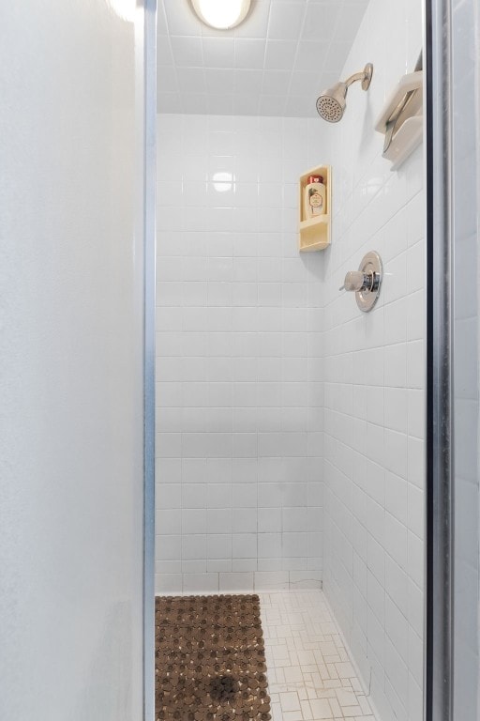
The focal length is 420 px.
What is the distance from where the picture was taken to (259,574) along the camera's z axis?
1981 millimetres

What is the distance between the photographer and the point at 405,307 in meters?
1.11

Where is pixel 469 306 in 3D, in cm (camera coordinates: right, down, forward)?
(28, -7, 52)

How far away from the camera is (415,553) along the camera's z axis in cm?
102

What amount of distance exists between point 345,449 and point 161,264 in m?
1.19

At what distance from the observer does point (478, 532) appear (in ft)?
1.65

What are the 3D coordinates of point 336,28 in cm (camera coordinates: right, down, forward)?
(34, -117, 148)

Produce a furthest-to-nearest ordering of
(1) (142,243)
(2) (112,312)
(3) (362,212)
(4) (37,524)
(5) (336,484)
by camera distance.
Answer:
1. (5) (336,484)
2. (3) (362,212)
3. (1) (142,243)
4. (2) (112,312)
5. (4) (37,524)

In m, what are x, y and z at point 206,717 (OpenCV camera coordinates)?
(-0.10, 1.04, 1.21)

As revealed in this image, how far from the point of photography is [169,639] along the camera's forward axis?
1565 mm

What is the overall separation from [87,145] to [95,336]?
195 millimetres

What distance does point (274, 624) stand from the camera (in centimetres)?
170

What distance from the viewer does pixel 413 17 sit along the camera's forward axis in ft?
3.50

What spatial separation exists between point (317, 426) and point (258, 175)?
125 cm

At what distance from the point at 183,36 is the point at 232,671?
2.25 m

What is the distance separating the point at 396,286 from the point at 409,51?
0.61m

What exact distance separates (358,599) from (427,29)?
1.58 metres

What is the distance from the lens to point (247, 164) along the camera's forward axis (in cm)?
202

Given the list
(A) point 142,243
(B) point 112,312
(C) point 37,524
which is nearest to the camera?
(C) point 37,524

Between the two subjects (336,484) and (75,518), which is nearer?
(75,518)

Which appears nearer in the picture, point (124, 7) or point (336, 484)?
point (124, 7)

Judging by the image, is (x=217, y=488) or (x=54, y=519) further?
(x=217, y=488)

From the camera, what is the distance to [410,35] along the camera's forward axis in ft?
3.55
